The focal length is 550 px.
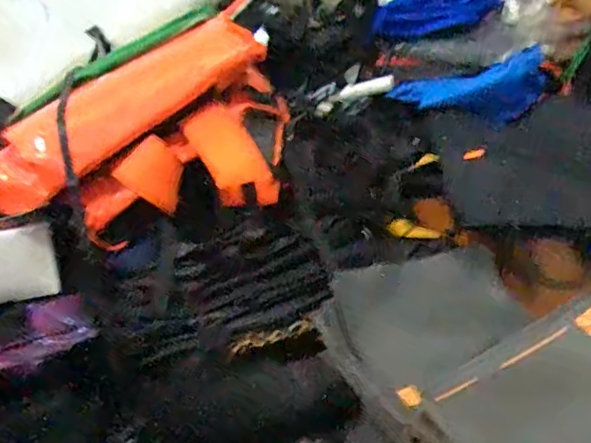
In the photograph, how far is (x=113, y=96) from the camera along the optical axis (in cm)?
88.0

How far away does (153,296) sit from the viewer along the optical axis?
909mm

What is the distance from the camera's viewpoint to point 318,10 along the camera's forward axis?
127.3cm

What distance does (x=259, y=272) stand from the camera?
95.0cm

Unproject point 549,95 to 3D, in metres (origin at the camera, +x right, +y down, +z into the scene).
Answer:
(0.608, -0.300, 1.330)

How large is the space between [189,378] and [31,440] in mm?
250

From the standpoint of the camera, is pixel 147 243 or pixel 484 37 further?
pixel 484 37

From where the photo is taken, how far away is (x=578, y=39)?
4.200 feet

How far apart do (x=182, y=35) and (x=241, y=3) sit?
0.382ft

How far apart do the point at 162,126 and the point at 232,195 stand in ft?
0.533

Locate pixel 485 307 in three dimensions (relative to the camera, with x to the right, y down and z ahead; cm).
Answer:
(37.2, 16.8, 107.1)

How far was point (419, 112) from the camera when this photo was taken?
3.716 ft

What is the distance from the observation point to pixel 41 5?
120.8 centimetres

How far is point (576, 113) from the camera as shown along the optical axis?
1323 mm

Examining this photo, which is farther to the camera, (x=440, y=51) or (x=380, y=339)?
(x=440, y=51)

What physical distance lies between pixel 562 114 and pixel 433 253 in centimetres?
54.8

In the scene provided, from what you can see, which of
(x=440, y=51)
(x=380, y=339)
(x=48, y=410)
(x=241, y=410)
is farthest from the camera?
(x=440, y=51)

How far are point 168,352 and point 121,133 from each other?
0.363 meters

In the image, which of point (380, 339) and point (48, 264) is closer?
point (48, 264)

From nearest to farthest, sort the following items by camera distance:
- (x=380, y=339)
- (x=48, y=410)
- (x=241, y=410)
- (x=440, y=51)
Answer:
(x=48, y=410), (x=241, y=410), (x=380, y=339), (x=440, y=51)

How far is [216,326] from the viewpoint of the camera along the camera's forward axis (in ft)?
3.023

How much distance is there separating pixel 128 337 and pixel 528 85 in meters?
1.007

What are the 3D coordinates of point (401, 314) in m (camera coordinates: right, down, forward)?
(0.204, 0.179, 1.056)
